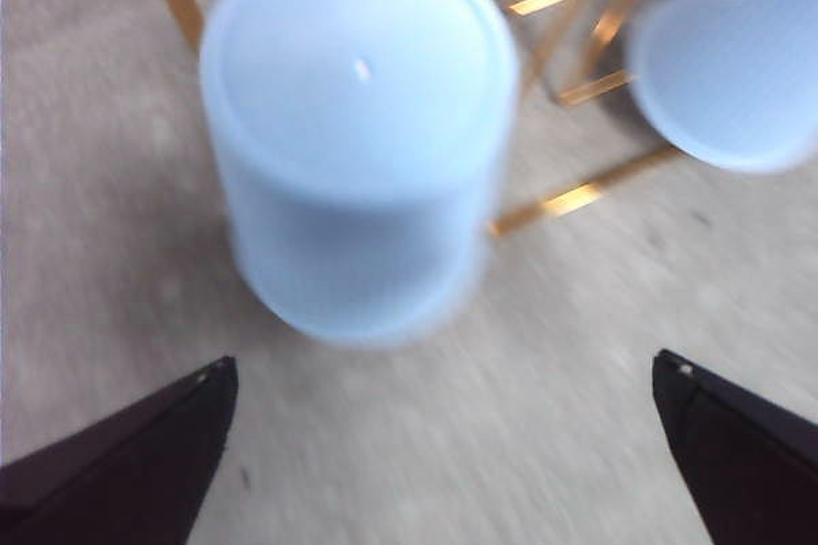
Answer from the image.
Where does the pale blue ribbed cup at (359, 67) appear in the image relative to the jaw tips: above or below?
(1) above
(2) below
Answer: (1)
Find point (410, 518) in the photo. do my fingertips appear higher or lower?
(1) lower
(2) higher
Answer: (2)
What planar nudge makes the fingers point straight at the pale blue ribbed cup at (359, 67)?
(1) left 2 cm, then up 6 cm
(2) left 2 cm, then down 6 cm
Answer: (1)
